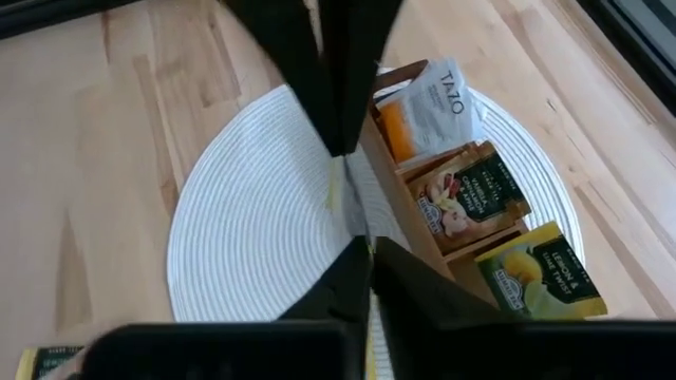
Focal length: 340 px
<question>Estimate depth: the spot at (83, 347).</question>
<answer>~0.280 m</answer>
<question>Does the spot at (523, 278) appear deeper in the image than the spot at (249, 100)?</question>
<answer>No</answer>
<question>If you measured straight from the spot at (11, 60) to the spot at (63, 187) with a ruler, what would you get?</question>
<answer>~0.185 m</answer>
